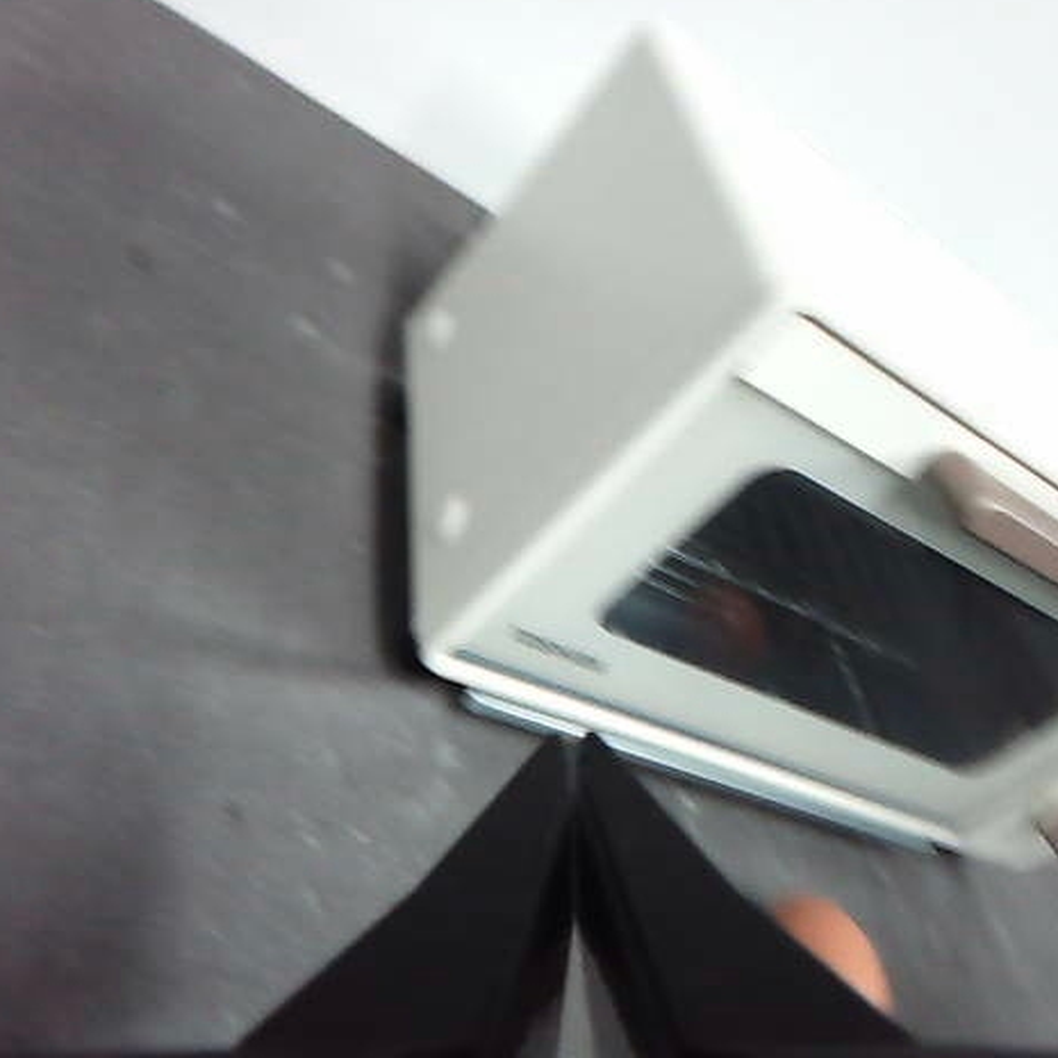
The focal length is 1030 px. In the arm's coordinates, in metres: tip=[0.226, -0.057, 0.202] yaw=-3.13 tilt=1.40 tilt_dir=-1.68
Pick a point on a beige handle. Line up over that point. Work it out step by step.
Beige handle: pixel (990, 510)
Going straight down, the gripper lands: below the image
Error right in the image ≈ 0.131 m
Error up in the image ≈ 0.156 m
Image right, in the arm's axes = (cos(yaw), sin(yaw)) = (cos(-3.13), sin(-3.13)) = (-1.000, -0.012)
Image up, in the arm's axes = (-sin(yaw), cos(yaw)) = (0.012, -1.000)
Move = error right × image right + error up × image up = 0.131 × (-1.000, -0.012) + 0.156 × (0.012, -1.000) = (-0.129, -0.158) m
New position = tip + move = (0.226, -0.057) + (-0.129, -0.158) = (0.097, -0.215) m
Distance to move = √((-0.129)² + (-0.158)²) = 0.204 m
Already lined up (within 0.02 m)? 0.204 ≥ 0.02, so no
